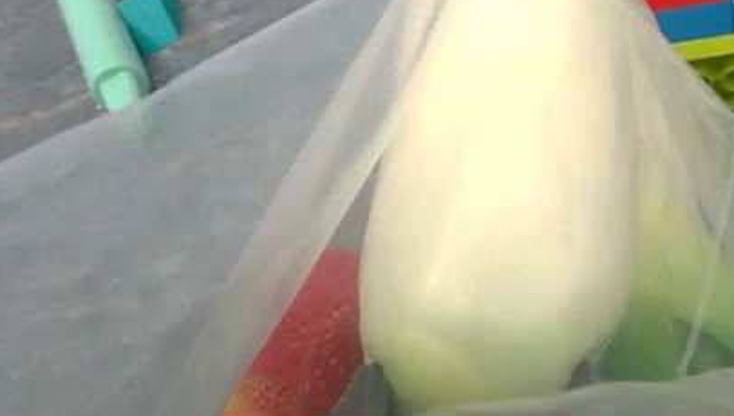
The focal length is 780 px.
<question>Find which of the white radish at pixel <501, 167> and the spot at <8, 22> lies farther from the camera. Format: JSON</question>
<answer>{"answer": "spot at <8, 22>"}</answer>
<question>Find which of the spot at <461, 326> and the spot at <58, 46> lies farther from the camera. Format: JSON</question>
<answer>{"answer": "spot at <58, 46>"}</answer>
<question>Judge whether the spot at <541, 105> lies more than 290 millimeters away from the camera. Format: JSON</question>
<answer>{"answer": false}</answer>
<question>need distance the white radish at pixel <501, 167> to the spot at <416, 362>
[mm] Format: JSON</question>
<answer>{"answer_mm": 35}</answer>
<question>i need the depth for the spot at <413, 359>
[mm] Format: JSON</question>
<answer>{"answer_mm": 122}</answer>
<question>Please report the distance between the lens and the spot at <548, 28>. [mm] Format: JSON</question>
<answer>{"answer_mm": 137}</answer>
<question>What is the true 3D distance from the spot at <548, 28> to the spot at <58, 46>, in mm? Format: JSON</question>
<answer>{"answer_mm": 501}</answer>
